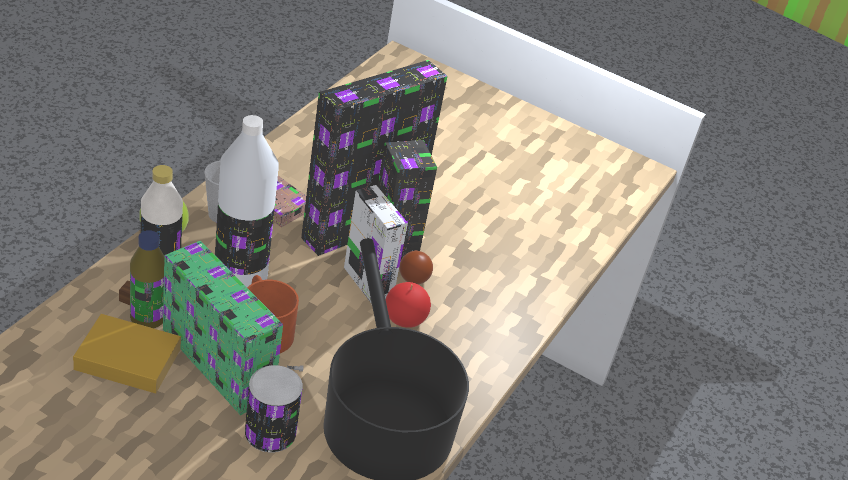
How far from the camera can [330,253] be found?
2.080 m

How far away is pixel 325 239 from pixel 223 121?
1.403m

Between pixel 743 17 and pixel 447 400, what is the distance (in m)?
2.872

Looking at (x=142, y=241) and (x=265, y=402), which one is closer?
(x=265, y=402)

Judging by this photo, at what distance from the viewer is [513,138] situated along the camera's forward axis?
241.9cm

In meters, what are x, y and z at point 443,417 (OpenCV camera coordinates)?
(0.029, 0.267, 1.839)

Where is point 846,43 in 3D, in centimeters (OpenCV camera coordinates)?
(146.7, -68.2, 424.3)

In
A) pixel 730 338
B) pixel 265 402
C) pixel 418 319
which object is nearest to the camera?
pixel 265 402

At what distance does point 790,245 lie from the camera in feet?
10.968

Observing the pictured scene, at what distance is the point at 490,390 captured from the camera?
6.235ft

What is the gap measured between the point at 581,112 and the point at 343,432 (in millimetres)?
1019

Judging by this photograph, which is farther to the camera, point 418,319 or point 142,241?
point 418,319

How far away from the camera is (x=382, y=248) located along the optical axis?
1920 millimetres

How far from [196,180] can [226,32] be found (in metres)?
0.722

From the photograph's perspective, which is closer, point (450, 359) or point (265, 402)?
point (265, 402)

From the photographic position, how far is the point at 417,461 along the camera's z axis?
1715 mm

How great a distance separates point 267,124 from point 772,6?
6.571 feet

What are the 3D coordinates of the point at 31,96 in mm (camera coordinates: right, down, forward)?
(-1064, -389, 3312)

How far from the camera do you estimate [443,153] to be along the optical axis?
234.5cm

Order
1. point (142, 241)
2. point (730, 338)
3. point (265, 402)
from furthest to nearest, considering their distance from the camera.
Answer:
point (730, 338), point (142, 241), point (265, 402)

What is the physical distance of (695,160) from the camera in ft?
11.740

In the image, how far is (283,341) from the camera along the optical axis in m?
1.875

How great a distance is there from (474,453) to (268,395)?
1.024 meters
